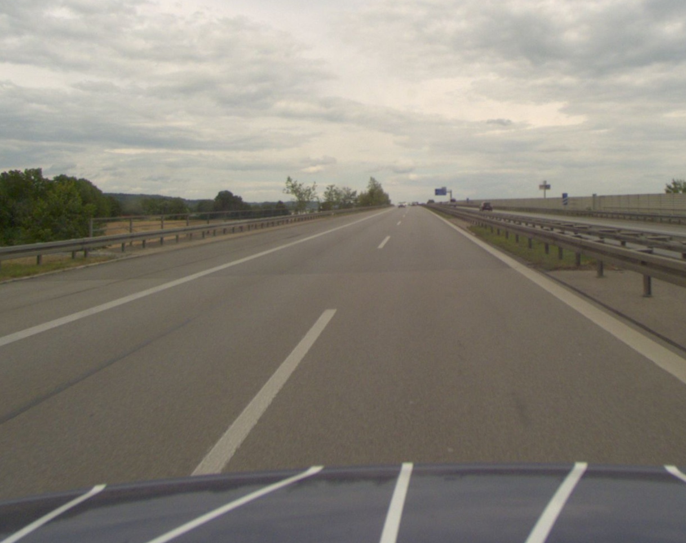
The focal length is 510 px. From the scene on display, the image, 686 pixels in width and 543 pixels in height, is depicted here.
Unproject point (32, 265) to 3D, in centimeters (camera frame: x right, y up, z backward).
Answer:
(-827, 27, -1530)

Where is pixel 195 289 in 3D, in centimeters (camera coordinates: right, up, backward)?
(-290, -30, -1107)

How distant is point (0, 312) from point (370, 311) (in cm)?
631

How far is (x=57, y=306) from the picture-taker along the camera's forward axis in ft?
32.3

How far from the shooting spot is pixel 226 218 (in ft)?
98.2

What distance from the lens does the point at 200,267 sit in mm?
14841

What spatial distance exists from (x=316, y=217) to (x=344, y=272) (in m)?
39.2

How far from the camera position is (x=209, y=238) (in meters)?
25.4

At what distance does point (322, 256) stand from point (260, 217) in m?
20.7

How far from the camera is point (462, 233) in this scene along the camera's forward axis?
24.3m

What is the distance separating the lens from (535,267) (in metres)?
11.4

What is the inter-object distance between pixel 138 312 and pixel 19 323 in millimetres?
1615

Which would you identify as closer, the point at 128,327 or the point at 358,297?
the point at 128,327

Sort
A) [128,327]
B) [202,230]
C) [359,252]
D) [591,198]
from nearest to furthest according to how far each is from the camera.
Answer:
[128,327] < [359,252] < [202,230] < [591,198]

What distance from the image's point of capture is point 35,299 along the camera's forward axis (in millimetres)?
10843

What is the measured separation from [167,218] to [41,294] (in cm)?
1217

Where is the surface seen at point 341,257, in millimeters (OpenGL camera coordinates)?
(79, 475, -15806)

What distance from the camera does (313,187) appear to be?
6755 cm

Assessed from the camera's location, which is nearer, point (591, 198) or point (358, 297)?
point (358, 297)

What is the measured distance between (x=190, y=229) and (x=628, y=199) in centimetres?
3801

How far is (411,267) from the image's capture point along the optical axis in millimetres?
12869

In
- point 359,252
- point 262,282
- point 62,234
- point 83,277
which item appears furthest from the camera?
point 62,234

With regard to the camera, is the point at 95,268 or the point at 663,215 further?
the point at 663,215
